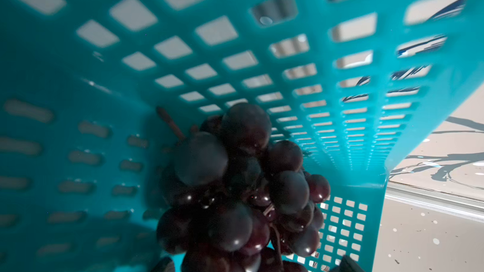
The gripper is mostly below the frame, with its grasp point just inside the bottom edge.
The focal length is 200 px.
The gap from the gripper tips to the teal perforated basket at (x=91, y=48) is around 0.097 m.
